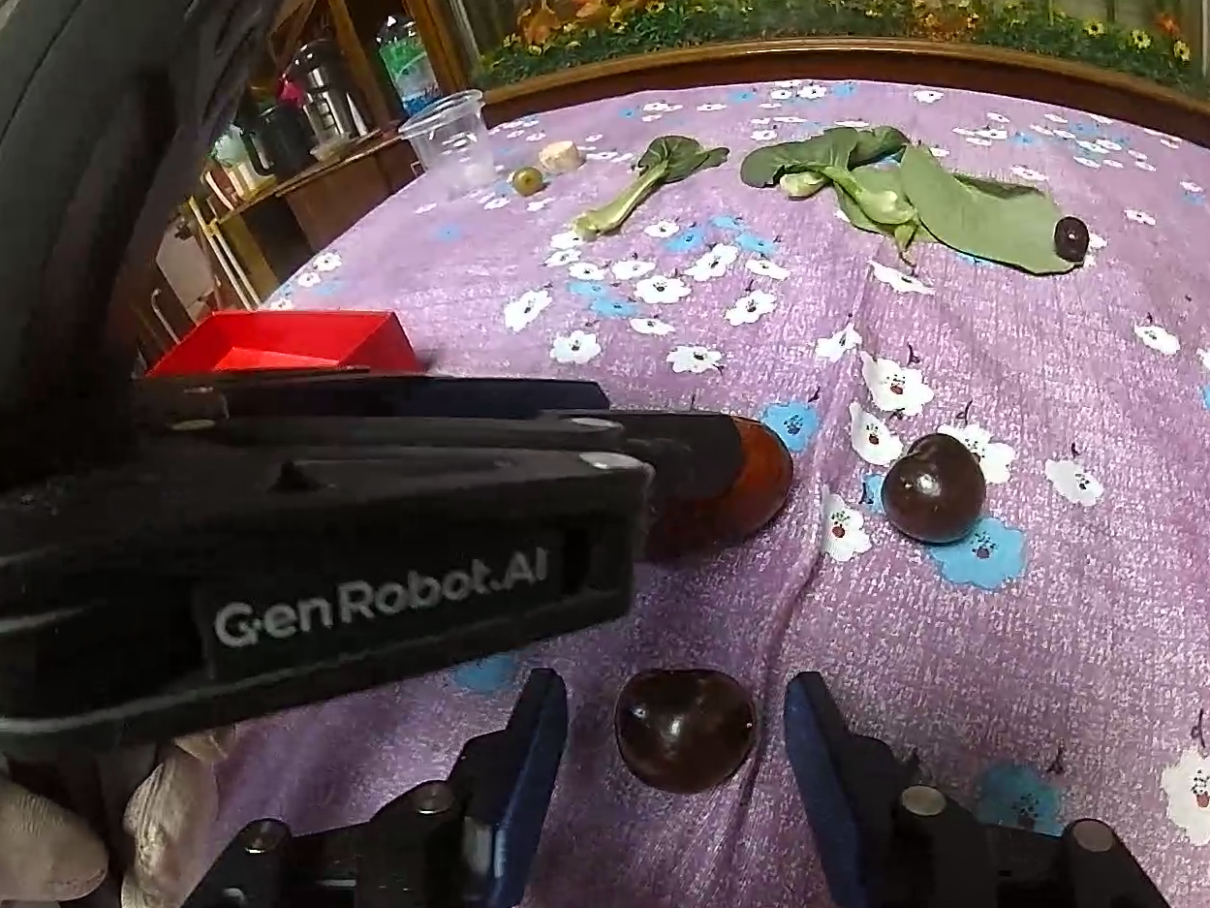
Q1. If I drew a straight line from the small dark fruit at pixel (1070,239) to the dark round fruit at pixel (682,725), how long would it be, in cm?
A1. 27.4 centimeters

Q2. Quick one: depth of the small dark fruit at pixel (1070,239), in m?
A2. 0.209 meters

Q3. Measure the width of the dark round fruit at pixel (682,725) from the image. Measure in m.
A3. 0.028 meters

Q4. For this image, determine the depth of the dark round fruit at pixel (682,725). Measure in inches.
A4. 4.3 inches

